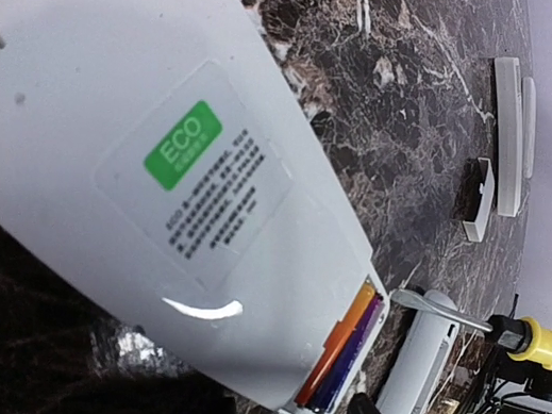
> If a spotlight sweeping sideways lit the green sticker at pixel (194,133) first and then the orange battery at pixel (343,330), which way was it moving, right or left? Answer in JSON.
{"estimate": "right"}
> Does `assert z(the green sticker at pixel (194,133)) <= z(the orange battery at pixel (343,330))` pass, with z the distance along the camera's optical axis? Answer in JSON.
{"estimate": "yes"}
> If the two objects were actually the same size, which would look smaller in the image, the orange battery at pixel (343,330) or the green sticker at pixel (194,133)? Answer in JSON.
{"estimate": "the orange battery"}
